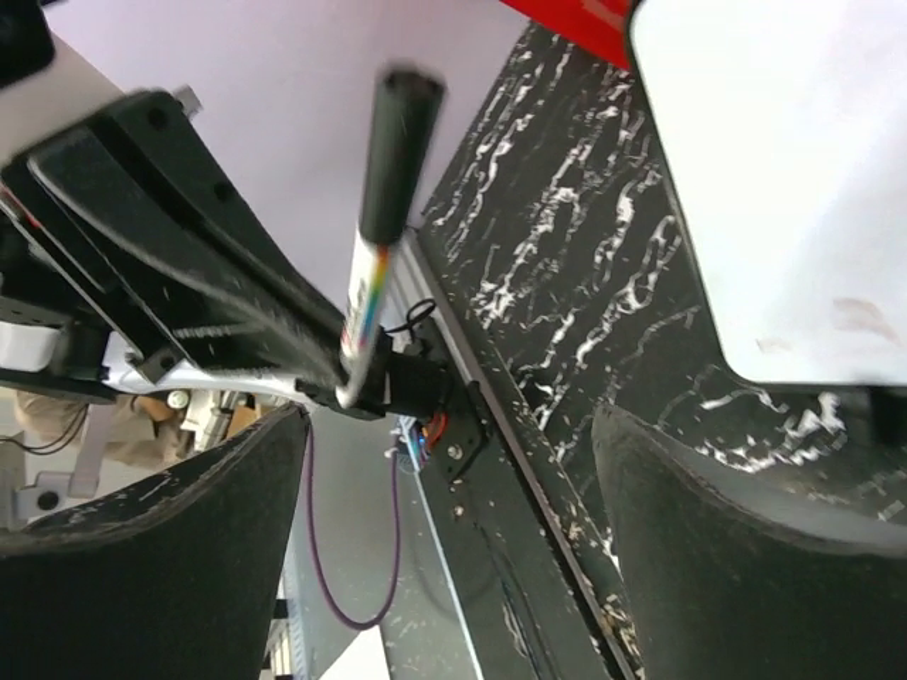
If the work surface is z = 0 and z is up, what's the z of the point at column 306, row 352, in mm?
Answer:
257 millimeters
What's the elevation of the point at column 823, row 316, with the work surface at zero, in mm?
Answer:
45 millimeters
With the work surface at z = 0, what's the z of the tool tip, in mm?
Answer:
234 millimeters
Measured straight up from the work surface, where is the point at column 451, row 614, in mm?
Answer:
0 millimeters
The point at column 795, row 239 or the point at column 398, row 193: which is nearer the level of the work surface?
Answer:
the point at column 795, row 239
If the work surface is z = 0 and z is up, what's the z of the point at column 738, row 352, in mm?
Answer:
35 millimeters
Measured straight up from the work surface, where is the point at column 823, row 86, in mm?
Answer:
105 millimeters
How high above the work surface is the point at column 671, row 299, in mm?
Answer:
0 millimeters
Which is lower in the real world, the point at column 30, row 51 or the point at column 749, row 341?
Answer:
the point at column 749, row 341
